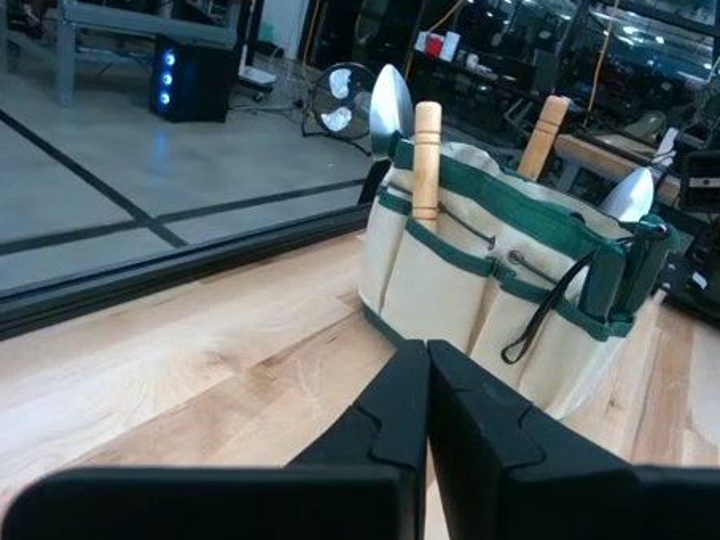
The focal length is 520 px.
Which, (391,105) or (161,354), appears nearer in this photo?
(161,354)

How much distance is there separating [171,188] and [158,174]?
188mm

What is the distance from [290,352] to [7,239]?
208.1 cm

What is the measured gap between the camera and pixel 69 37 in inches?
135.91

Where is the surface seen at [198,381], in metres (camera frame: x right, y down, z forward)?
(-0.099, 0.068, 0.319)

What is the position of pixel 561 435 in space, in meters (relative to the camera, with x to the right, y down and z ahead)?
(0.026, 0.021, 0.064)

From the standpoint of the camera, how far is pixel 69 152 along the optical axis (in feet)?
9.103

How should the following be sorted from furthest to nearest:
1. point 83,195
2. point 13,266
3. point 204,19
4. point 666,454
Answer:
point 204,19
point 83,195
point 13,266
point 666,454

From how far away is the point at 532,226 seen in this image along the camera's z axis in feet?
1.050

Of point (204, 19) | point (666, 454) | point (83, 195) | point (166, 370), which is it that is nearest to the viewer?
point (166, 370)

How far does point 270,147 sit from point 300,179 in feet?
1.813

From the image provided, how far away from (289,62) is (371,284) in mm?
4962

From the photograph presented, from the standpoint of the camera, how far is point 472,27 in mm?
4091

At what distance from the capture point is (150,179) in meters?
2.767

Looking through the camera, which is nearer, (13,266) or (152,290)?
(152,290)

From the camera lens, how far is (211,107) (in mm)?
3846

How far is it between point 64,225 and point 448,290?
2240mm

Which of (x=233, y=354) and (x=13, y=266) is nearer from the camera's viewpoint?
(x=233, y=354)

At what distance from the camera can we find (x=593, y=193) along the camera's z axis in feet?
6.877

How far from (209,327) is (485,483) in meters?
0.324

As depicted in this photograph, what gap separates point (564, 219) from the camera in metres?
0.307

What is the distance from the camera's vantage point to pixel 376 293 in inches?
16.31

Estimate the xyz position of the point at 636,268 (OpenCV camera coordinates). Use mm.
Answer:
(165, -1, 299)
